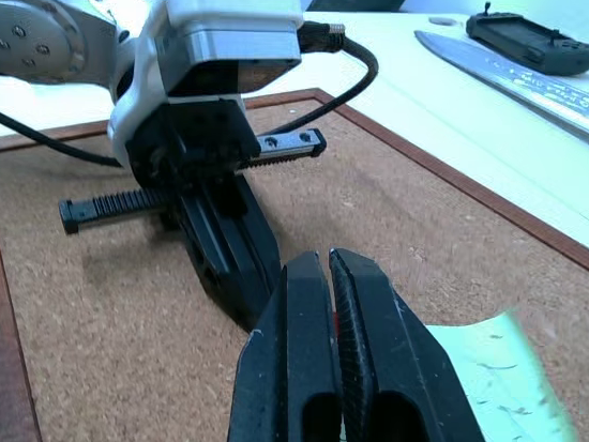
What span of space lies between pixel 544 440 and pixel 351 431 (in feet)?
0.418

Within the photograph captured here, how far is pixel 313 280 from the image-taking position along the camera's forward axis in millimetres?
80

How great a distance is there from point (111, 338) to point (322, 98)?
29.4cm

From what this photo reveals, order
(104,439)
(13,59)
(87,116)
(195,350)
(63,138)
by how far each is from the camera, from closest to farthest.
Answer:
(104,439)
(195,350)
(13,59)
(63,138)
(87,116)

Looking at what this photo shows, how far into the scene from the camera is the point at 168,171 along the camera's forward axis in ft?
0.593

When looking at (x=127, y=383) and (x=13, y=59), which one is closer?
(x=127, y=383)

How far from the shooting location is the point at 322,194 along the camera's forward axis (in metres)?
0.262

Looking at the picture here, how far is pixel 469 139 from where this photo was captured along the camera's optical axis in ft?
1.227

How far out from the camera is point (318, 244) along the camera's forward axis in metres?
0.224

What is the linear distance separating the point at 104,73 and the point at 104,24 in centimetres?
2.9

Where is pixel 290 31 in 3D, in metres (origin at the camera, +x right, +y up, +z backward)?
(-0.002, 0.070, -0.153)

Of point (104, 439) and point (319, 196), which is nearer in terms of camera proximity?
point (104, 439)

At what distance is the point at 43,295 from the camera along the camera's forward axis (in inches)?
6.89

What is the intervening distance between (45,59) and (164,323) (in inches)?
6.12

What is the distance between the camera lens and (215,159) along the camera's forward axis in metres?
0.173

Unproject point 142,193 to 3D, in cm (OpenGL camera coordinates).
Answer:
(-6.9, 1.3, -19.0)

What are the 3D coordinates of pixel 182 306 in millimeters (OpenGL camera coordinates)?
(-49, -37, -180)

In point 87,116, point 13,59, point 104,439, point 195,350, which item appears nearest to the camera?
point 104,439

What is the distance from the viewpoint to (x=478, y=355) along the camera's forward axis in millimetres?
178

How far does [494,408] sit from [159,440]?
0.404 feet

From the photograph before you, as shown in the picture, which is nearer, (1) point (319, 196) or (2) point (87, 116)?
(1) point (319, 196)

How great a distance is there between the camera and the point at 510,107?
0.454m

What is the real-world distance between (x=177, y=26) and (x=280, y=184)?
137 millimetres
